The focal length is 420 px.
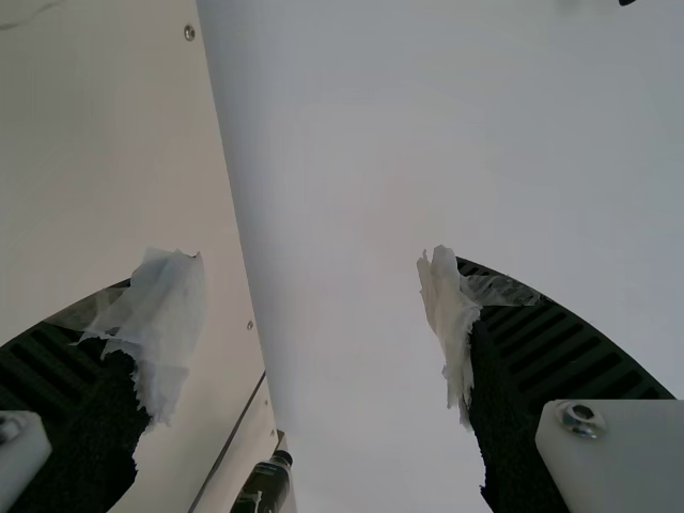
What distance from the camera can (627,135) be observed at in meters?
0.392

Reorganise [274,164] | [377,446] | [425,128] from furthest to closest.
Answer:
[377,446] > [274,164] > [425,128]

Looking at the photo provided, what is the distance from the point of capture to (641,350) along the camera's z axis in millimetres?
528

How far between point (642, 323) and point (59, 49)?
2.108ft

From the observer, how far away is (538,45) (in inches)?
14.62

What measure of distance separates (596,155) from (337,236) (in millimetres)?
314

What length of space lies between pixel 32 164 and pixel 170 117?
5.40 inches

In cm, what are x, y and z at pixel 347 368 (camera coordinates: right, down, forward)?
(1.0, 20.6, 72.6)

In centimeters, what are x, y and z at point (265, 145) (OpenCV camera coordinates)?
(-9.5, -12.9, 51.8)

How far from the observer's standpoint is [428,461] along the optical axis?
81.2 cm

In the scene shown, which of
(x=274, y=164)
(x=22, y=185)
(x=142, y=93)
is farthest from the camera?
(x=274, y=164)

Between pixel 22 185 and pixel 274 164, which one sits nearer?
pixel 22 185

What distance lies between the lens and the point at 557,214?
45.7 centimetres

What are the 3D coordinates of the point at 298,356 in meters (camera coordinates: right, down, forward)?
(-0.078, 0.193, 0.754)

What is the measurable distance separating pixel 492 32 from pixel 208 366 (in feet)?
1.691

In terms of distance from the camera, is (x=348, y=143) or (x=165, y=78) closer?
(x=165, y=78)

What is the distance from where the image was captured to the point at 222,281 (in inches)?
22.26

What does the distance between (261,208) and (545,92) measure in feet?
1.231

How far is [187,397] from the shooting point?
0.529m

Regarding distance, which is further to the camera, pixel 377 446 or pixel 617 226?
pixel 377 446

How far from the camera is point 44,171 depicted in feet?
0.927

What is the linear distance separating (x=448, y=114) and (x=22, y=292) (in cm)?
40.0

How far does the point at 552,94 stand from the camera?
0.390m
